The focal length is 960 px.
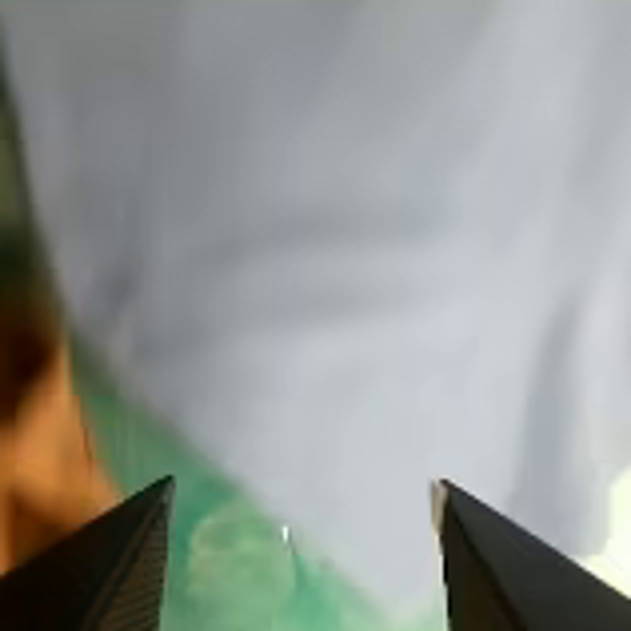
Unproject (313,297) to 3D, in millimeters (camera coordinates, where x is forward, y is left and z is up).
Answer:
(248, 1, 5)

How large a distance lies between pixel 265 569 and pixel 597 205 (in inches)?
6.06

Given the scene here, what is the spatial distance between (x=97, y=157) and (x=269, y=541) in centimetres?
14.9

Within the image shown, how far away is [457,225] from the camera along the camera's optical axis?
0.251 m

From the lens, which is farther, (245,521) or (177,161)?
(245,521)

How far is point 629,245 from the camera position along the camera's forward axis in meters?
0.279

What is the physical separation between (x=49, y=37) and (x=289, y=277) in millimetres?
84

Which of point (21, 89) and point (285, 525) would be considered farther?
point (285, 525)

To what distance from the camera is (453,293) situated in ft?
0.871

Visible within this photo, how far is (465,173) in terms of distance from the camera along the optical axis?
24.2cm

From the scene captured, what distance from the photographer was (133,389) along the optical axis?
24.5cm

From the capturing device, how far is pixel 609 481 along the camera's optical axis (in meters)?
0.352

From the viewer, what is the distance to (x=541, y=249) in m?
0.268

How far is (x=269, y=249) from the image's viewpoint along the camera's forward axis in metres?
0.234

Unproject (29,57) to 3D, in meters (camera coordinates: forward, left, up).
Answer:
(0.186, 0.055, 0.050)

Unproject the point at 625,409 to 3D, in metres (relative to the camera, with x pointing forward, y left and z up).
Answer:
(0.328, -0.106, -0.032)

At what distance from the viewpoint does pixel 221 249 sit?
229mm

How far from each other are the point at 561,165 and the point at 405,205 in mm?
45

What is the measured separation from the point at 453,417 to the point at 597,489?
87 millimetres

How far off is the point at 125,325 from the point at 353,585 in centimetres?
15.1
